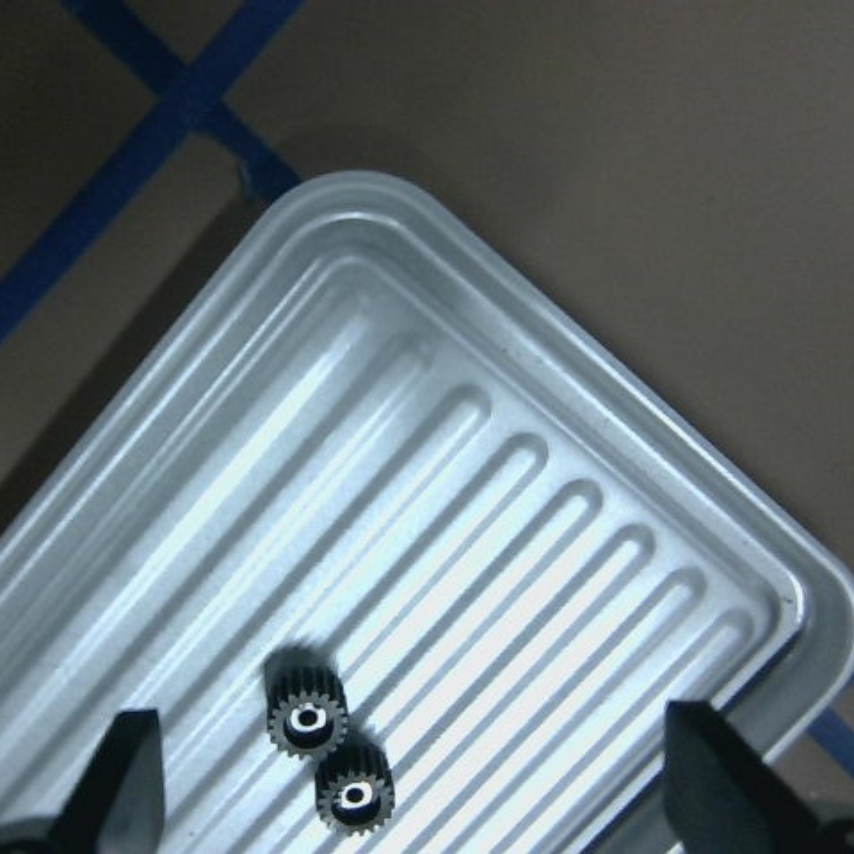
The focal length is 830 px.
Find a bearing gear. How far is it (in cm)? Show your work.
Position in the image: (353, 778)
Opposite edges: (317, 789), (392, 789)
Span in pixels = 392 - 317 = 75 px
True span ≈ 2.0 cm
Depth = focal length * true span / span in pixels = 830 * 2.0 / 75 = 22.1 cm
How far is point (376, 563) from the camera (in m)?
0.222
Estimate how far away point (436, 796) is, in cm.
23.9
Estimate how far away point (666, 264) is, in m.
0.212
